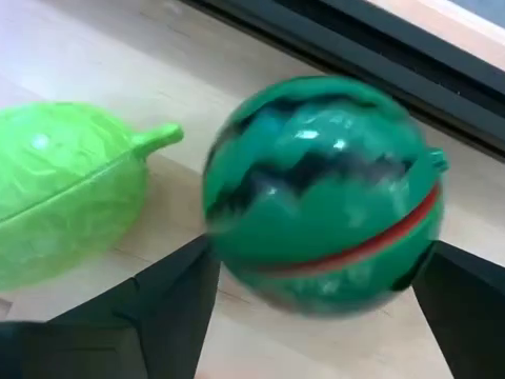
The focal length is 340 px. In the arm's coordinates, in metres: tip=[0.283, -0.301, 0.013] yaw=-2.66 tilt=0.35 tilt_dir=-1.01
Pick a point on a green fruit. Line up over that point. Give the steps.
Green fruit: pixel (52, 156)
Going straight down, the gripper lands at: (322, 246)
Gap right in the image ≈ -0.070 m
Gap up in the image ≈ 0.026 m
Image right, in the arm's axes = (cos(yaw), sin(yaw)) = (cos(-2.66), sin(-2.66)) = (-0.886, -0.463)
Image up, in the arm's axes = (-sin(yaw), cos(yaw)) = (0.463, -0.886)
Move = gap right × image right + gap up × image up = -0.070 × (-0.886, -0.463) + 0.026 × (0.463, -0.886) = (0.074, 0.009) m
New position = tip + move = (0.283, -0.301) + (0.074, 0.009) = (0.357, -0.292) m
Length of the move = √(0.074² + 0.009²) = 0.075 m
Lined up before moving (within 0.02 m)? 0.075 ≥ 0.02, so no
